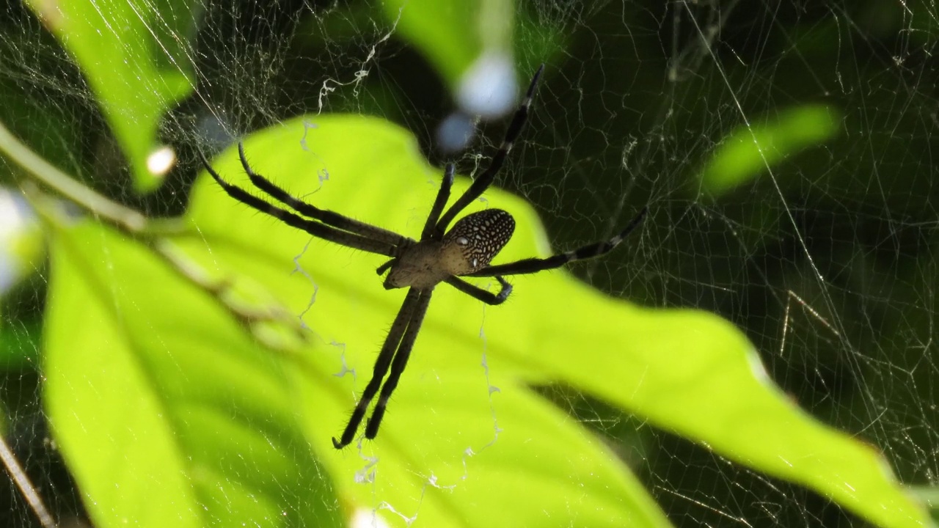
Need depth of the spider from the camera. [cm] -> 9.7
